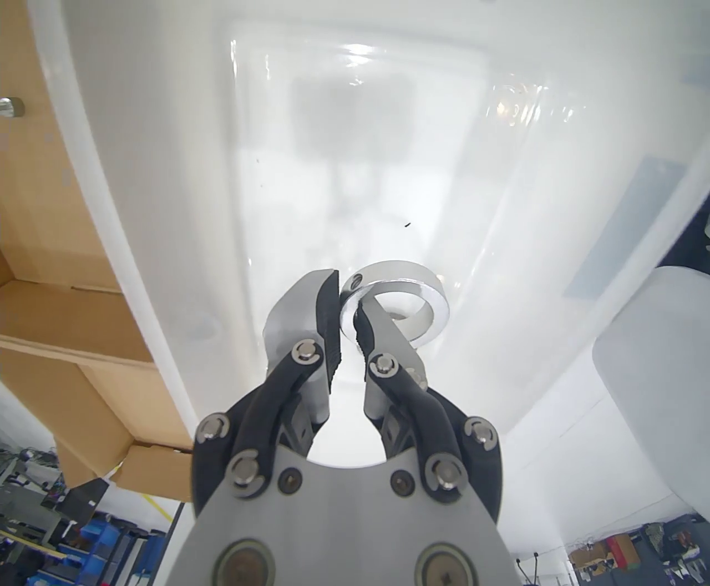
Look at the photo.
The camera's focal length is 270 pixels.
The distance between the camera and the surface at (65,344) comes out to 18 cm.
The surface at (304,272) and the surface at (77,213) are 18 cm apart.
Between the surface at (484,445) and the surface at (107,486), the greater distance from the camera belongs to the surface at (107,486).
The estimated depth of the surface at (77,213) from the camera is 19 cm.
From the surface at (521,505) to the surface at (107,486) it is 460 cm.
The range from the camera to the surface at (459,349) is 25 cm.
The distance from the camera to the surface at (304,272) is 21 cm.
